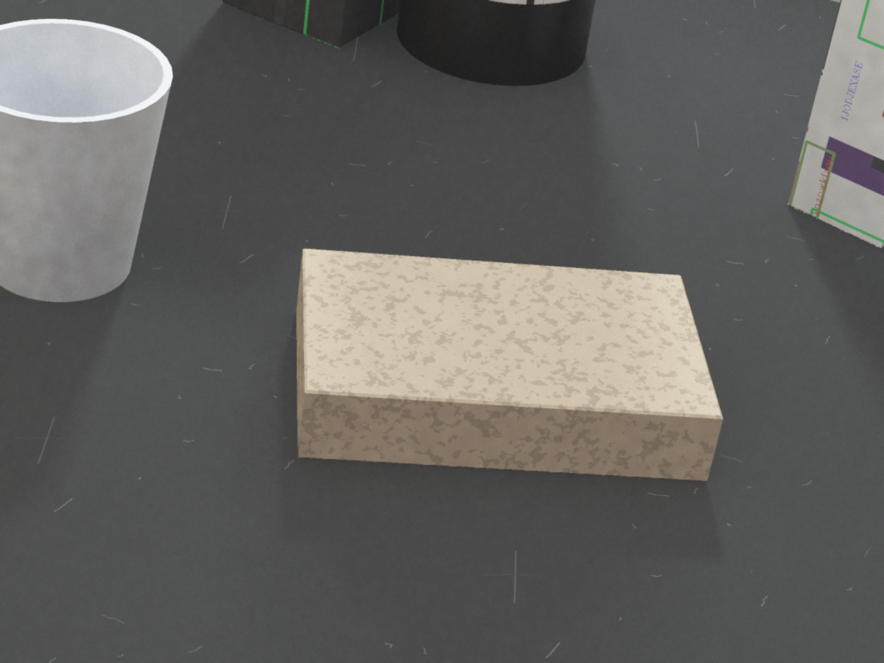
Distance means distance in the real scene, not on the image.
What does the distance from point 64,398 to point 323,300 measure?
0.093 m

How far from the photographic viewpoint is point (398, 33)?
91.8cm

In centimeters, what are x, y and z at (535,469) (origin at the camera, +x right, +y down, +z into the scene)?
(3.1, 4.6, 66.5)

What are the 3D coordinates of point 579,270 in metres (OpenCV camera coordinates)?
(0.049, -0.022, 0.720)

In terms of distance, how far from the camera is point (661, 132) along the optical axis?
875mm

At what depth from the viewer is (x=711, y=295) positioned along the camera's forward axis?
30.31 inches

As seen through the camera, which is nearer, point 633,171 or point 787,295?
point 787,295

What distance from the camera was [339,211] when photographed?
2.582ft

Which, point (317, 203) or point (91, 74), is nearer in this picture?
point (91, 74)

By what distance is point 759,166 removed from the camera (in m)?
0.860

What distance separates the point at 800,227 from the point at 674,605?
0.250 metres

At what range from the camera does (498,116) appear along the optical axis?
0.868m

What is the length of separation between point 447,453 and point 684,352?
3.60 inches

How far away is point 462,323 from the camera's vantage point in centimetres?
68.3

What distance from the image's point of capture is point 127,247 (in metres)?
0.715

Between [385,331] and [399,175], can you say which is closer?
[385,331]

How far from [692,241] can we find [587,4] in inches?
5.82
